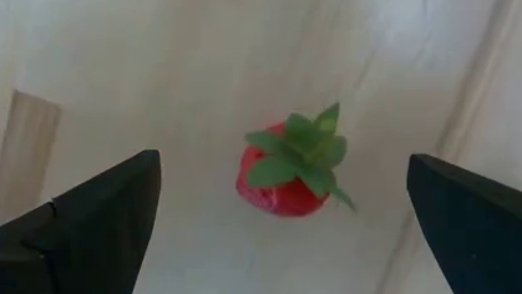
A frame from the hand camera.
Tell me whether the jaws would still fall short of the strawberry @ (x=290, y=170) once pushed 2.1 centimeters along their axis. no
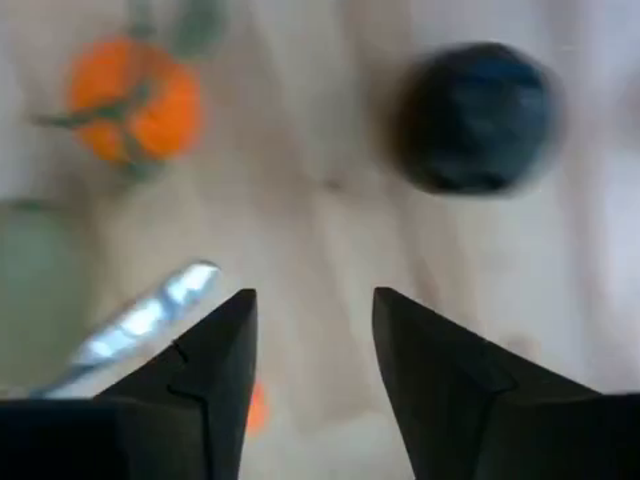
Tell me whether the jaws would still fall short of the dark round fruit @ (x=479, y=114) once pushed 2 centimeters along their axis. yes
